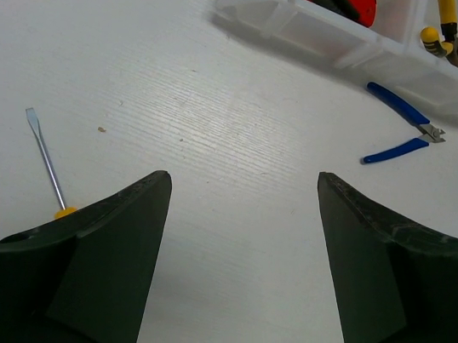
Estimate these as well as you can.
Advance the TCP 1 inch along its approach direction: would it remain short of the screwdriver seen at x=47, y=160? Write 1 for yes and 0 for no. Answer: 1
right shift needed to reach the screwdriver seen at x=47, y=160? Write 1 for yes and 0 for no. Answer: 0
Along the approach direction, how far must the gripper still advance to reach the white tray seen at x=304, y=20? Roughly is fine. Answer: 8 inches.
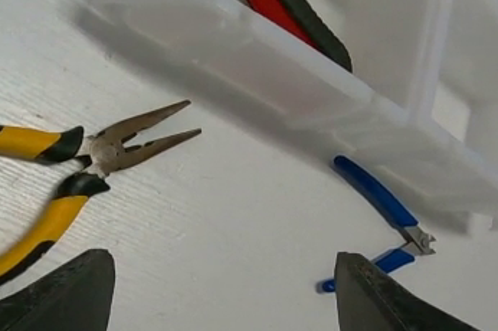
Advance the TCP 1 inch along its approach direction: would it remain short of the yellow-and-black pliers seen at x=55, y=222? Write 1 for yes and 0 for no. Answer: 1
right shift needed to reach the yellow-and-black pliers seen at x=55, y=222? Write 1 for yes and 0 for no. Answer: 0
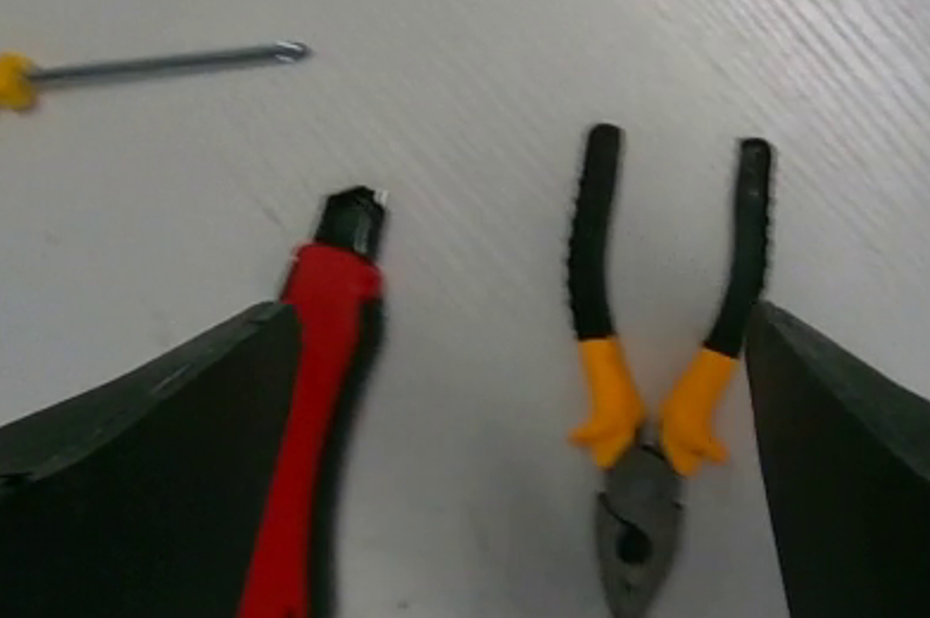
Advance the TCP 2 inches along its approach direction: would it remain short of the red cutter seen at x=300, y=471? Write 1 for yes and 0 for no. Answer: 0
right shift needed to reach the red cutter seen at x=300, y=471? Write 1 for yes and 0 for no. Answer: 0
